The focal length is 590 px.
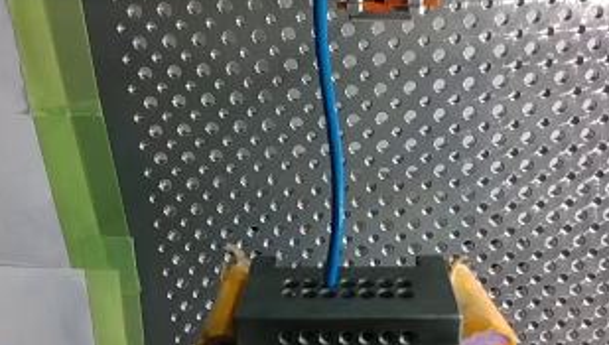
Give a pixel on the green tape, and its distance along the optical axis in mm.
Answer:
(75, 148), 437 mm

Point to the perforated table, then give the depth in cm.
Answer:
[556,148], 40.8 cm

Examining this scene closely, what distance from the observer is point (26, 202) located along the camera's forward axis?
45.3cm

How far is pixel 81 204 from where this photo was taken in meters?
0.450

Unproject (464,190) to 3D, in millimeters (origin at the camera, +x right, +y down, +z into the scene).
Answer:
(115, 13, 422)

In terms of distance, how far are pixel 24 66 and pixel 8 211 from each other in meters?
0.112

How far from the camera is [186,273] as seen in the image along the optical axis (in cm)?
46.0

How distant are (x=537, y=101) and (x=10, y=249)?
403 millimetres

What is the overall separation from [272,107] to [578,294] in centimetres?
27.0

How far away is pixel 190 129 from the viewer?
427mm

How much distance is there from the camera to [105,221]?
452 millimetres

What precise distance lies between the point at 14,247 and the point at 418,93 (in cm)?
32.5

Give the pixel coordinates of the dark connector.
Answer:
[347,318]

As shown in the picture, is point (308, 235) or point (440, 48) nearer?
point (440, 48)

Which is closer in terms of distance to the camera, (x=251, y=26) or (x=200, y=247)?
(x=251, y=26)

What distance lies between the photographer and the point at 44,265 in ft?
1.536

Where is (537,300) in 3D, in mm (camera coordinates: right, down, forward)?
(180, 99, 447)

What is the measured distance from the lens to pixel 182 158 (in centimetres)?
43.3

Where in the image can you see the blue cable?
(332, 129)

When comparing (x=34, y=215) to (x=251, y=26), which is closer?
(x=251, y=26)

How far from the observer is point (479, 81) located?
0.399 m
